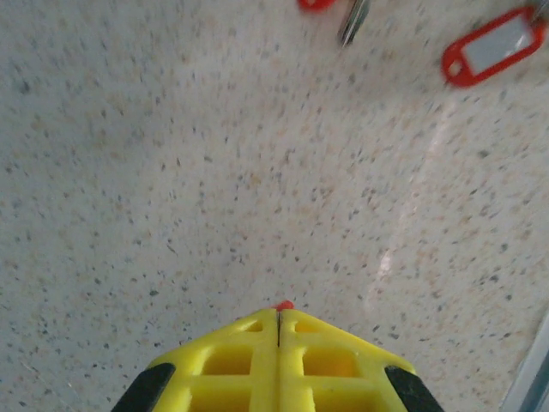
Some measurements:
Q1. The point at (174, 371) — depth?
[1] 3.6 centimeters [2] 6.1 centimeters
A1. [2]

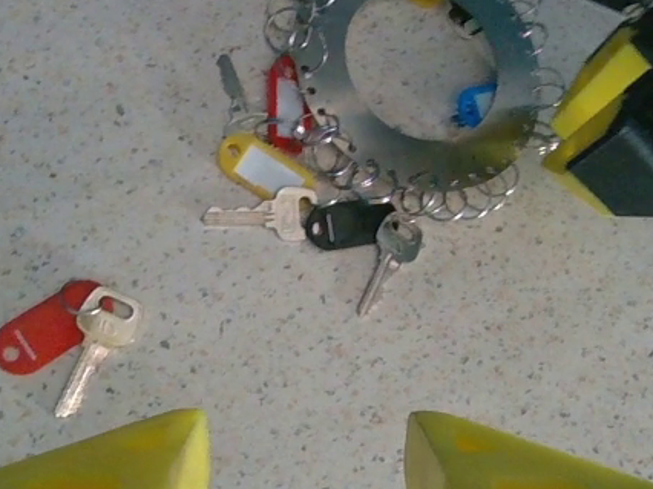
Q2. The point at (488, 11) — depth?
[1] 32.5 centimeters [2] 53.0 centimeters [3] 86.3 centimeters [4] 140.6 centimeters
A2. [1]

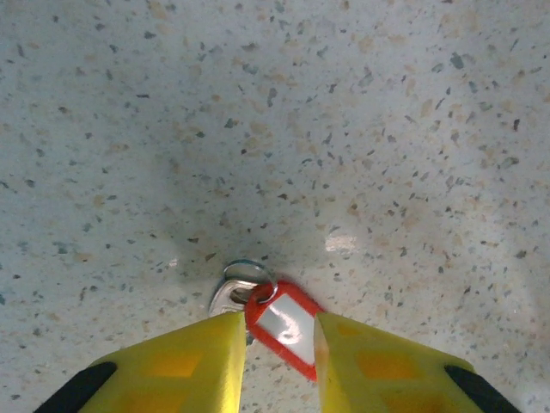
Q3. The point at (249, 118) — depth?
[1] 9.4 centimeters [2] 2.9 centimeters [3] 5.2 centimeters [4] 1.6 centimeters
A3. [1]

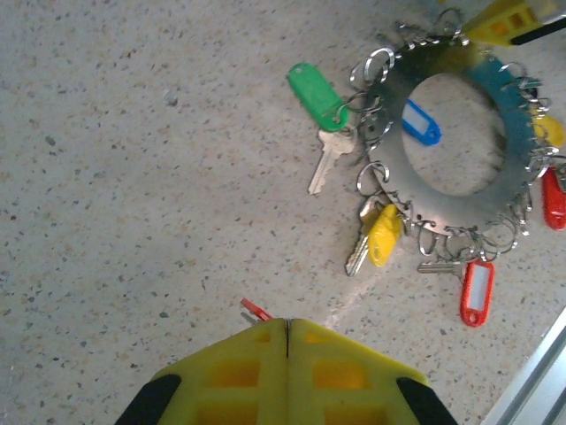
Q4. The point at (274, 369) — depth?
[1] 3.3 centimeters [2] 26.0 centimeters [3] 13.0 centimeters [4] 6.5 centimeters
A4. [4]

